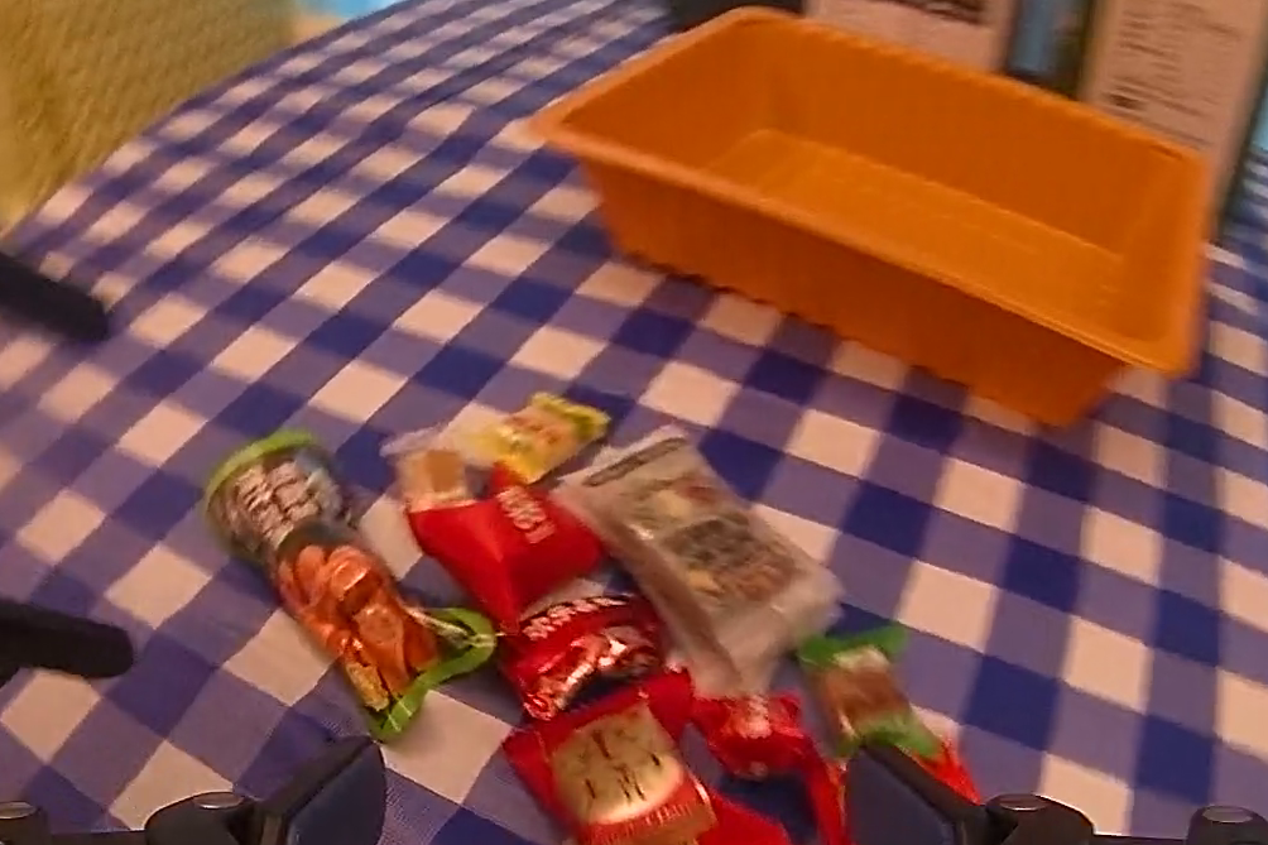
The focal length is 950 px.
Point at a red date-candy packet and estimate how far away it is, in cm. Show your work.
Location: (577, 648)
Edges: (509, 680), (657, 615)
Apparent size = sqrt((657 - 509)**2 + (680 - 615)**2) = 162 px
Actual size ~ 4.5 cm
Distance from the camera = focal length * actual size / apparent size = 950 * 4.5 / 162 = 26.4 cm
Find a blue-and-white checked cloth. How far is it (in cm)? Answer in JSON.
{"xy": [1258, 586], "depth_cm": 28.8}
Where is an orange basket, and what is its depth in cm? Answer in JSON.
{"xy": [978, 226], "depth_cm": 44.2}
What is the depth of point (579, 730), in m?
0.23
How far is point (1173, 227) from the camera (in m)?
0.35
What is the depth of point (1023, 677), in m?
0.26
